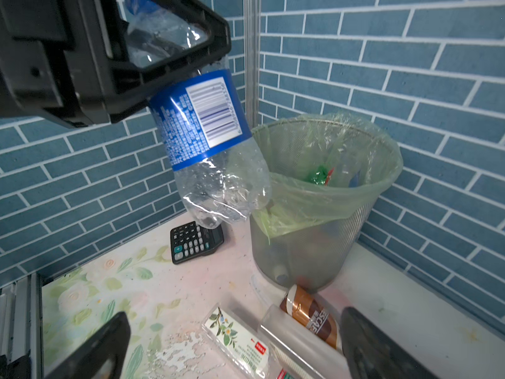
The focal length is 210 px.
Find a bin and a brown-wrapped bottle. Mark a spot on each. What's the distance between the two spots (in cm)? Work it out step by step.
Bin: pixel (305, 229), depth ≈ 34.2 cm
Brown-wrapped bottle: pixel (299, 304), depth ≈ 40.0 cm
Offset in the image plane ≈ 13.9 cm
Depth offset = 40.0 - 34.2 = 5.8 cm
Straight-line distance = sqrt(offset in the image plane^2 + depth offset^2) = sqrt(13.9^2 + 5.8^2) = 15.1 cm
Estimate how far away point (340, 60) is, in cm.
46.6
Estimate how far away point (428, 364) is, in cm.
37.5
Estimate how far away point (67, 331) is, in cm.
44.7
